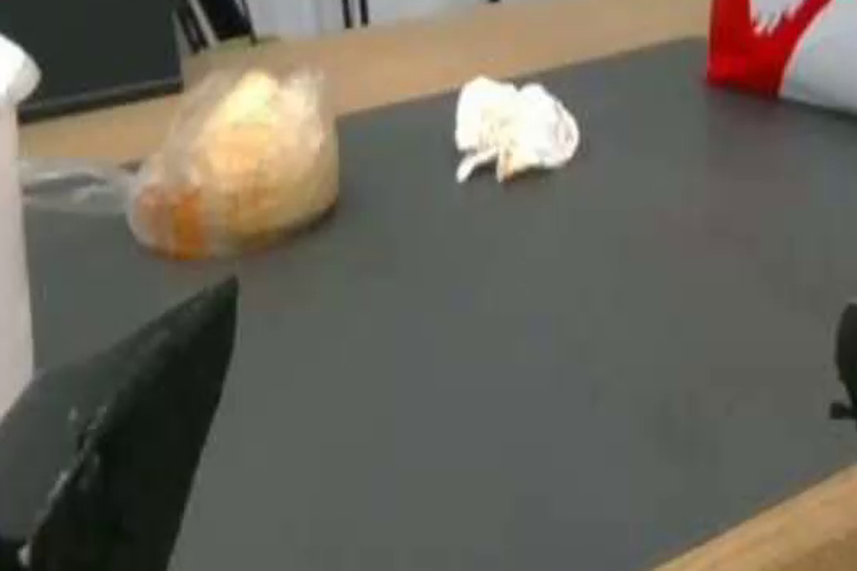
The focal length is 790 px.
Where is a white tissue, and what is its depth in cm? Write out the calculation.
Position in the image: (520, 129)
Opposite edges: (455, 131), (576, 126)
Span in the image = √((576 − 455)² + (131 − 126)²) = 121 px
Real span ≈ 6.7 cm
Depth = focal length × real span ÷ span in the image = 790 × 6.7 ÷ 121 = 43.7 cm
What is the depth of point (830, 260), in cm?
32.4
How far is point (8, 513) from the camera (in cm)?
7.7
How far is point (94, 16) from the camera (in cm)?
59.3
